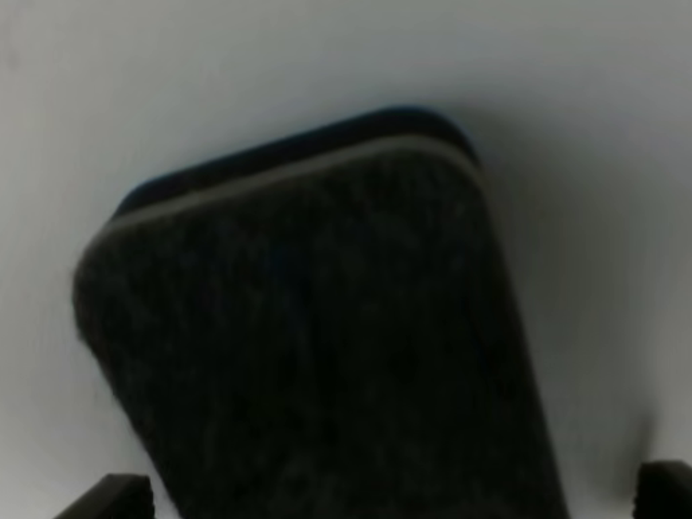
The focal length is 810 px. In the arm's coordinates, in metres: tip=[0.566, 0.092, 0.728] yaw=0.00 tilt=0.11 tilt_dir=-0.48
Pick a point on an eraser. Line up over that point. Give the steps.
Eraser: at (331, 394)
Going straight down, the gripper lands at: (400, 490)
Gap right in the image ≈ -0.010 m
Gap up in the image ≈ 0.029 m
Image right, in the arm's axes = (cos(yaw), sin(yaw)) = (cos(0.00), sin(0.00)) = (1.000, 0.000)
Image up, in the arm's axes = (-sin(yaw), cos(yaw)) = (0.000, 1.000)
Move = gap right × image right + gap up × image up = -0.010 × (1.000, 0.000) + 0.029 × (0.000, 1.000) = (-0.010, 0.029) m
Target = tip + move = (0.566, 0.092) + (-0.010, 0.029) = (0.556, 0.121) m
Distance to move = √((-0.010)² + 0.029²) = 0.031 m
Already lined up (within 0.02 m)? 0.031 ≥ 0.02, so no
